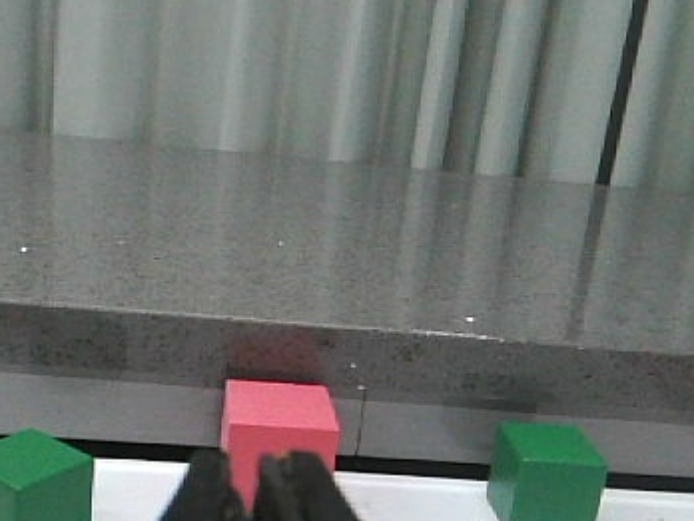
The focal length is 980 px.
- In this picture, how far from the camera is the point at 527,442?
- 0.56 metres.
- In this picture, how far from the camera is the point at 571,26?
- 1.22 metres.
- In this picture, how far from the camera is the point at 371,164?
- 1.21 metres.
- In this picture, how far from the camera is the point at 42,56?
- 1.17 metres.
- In this picture, how far from the camera is the point at 589,106?
- 1.23 metres.
- In this picture, how far from the camera is the point at 487,166?
- 1.24 metres.
- How far away from the viewer does the point at 437,6 sit?
- 1.18 metres.
- Give the 3D distance separating the point at 527,442 and the point at 571,26.
- 0.78 metres.
